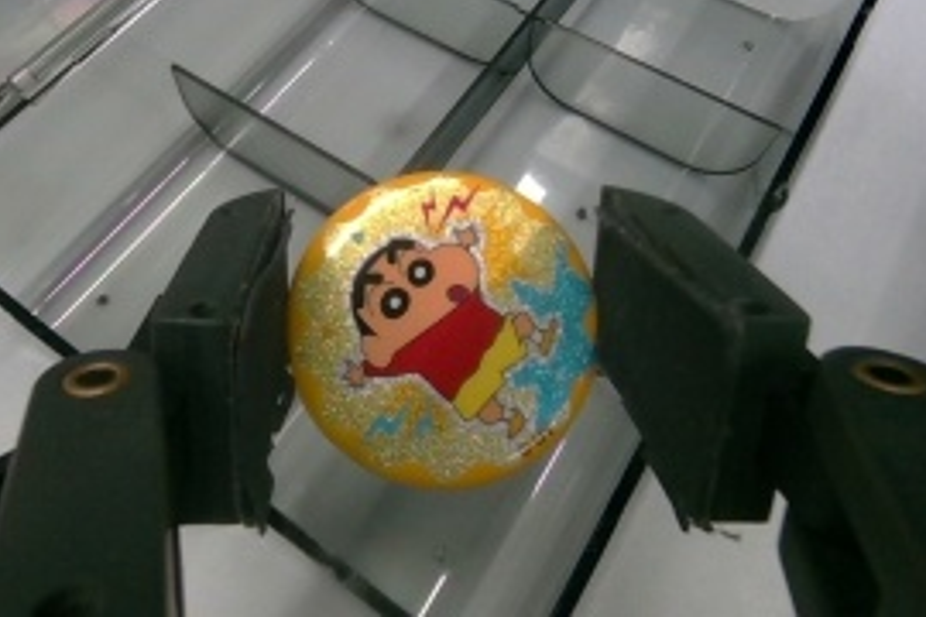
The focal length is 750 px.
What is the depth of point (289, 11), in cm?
19.6
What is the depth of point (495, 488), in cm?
14.2
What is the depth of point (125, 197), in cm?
17.3
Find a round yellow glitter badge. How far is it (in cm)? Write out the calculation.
Position in the image: (440, 303)
Edges: (442, 173), (442, 485)
Size in the image = 485 − 173 = 312 px
True size ≈ 3.7 cm
Distance = focal length × true size ÷ size in the image = 750 × 3.7 ÷ 312 = 8.9 cm
